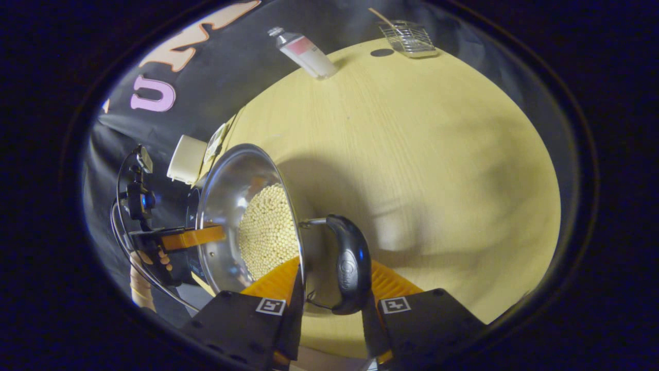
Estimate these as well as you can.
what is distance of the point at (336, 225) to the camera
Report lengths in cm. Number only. 9.7
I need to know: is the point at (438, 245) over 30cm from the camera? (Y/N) N.
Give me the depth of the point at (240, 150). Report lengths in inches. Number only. 7.6
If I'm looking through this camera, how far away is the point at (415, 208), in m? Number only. 0.135
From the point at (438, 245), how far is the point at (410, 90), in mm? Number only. 206
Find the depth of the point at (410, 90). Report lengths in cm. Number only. 16.2
